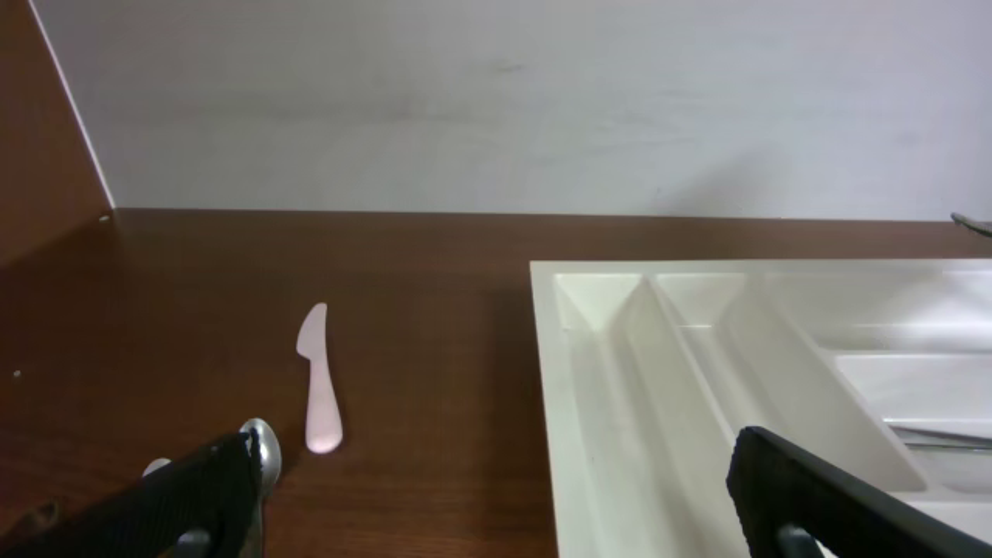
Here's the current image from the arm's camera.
the pale plastic utensil at pixel (326, 433) separation from fingertips (inches):
9.6
